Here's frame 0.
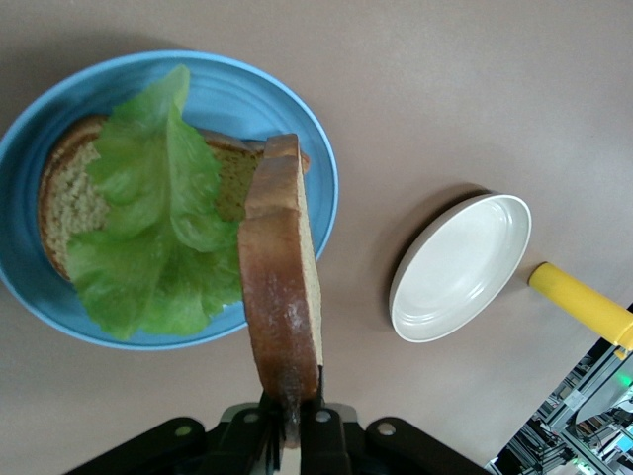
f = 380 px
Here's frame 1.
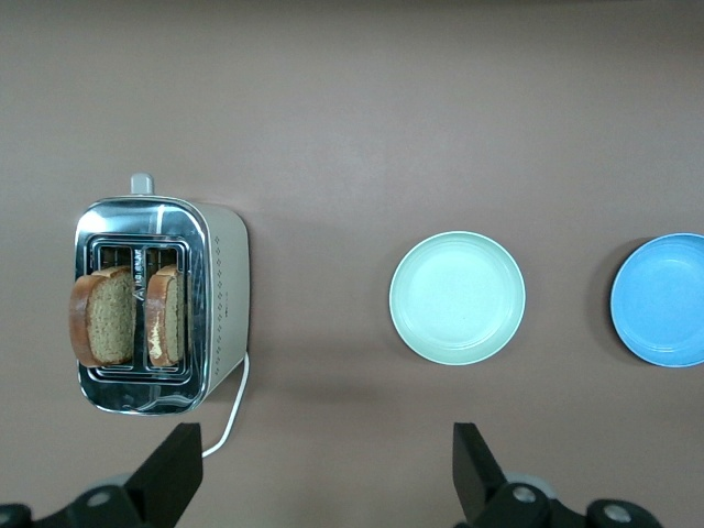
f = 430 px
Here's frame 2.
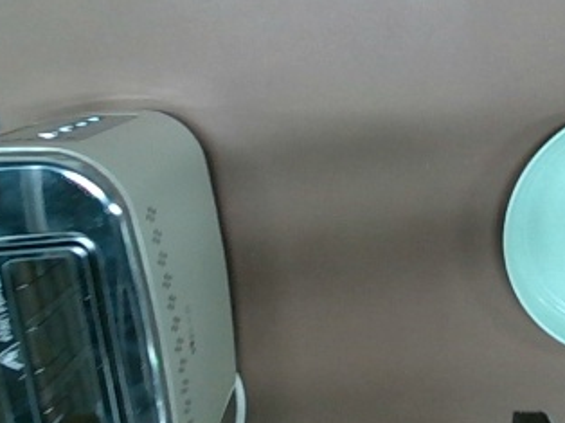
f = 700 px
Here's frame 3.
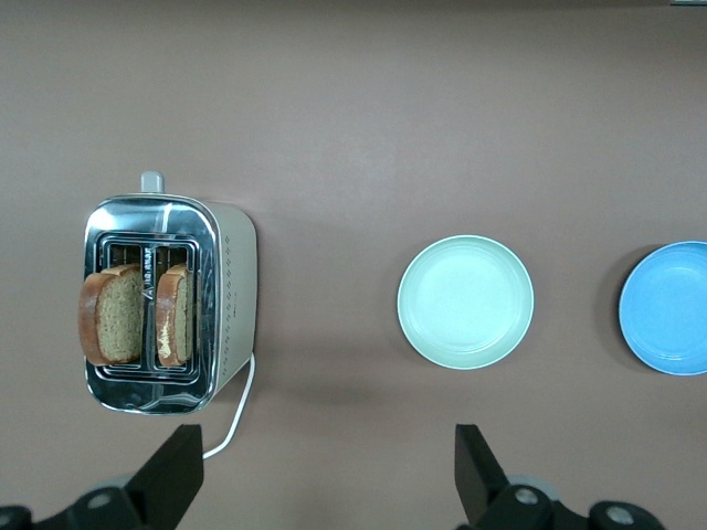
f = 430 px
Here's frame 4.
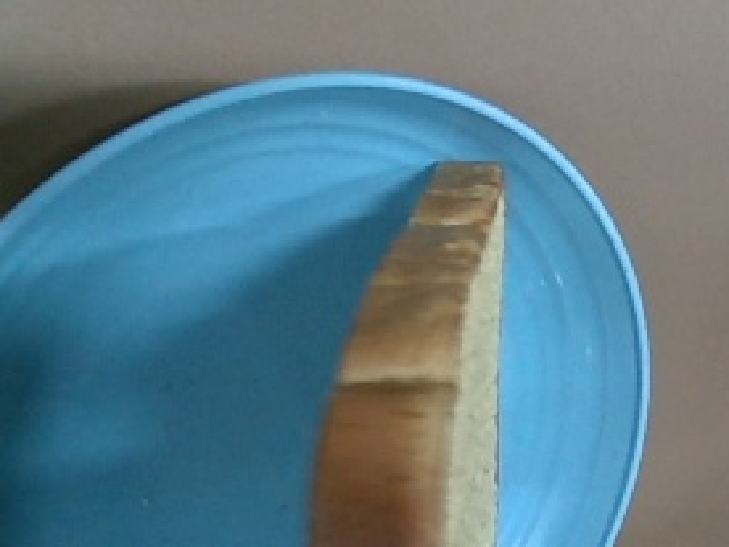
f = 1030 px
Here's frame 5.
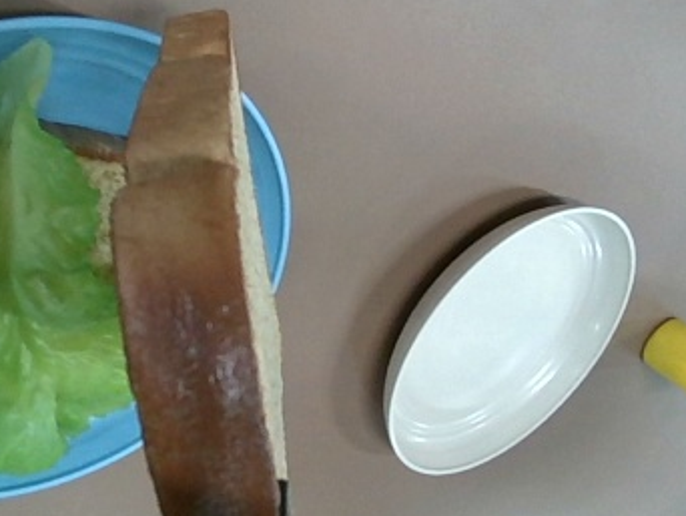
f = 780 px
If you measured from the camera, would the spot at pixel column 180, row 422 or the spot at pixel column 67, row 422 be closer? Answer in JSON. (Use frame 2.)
{"result": "spot at pixel column 67, row 422"}
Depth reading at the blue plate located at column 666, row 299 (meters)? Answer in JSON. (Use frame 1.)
{"result_m": 0.635}
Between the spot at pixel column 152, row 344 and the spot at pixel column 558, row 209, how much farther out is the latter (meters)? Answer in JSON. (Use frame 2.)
{"result_m": 0.123}
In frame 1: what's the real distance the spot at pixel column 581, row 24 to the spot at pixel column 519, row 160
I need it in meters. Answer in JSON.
{"result_m": 0.208}
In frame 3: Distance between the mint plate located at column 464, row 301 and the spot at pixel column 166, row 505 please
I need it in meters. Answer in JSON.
{"result_m": 0.561}
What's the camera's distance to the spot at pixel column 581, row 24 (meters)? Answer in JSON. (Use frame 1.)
{"result_m": 0.606}
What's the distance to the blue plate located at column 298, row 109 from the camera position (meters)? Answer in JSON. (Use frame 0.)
{"result_m": 0.230}
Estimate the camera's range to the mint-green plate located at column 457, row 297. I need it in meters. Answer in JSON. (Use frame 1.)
{"result_m": 0.640}
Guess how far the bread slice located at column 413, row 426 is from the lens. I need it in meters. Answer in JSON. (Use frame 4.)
{"result_m": 0.124}
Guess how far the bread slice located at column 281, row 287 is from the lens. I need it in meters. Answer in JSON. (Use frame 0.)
{"result_m": 0.107}
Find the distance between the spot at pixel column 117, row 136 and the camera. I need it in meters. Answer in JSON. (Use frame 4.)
{"result_m": 0.205}
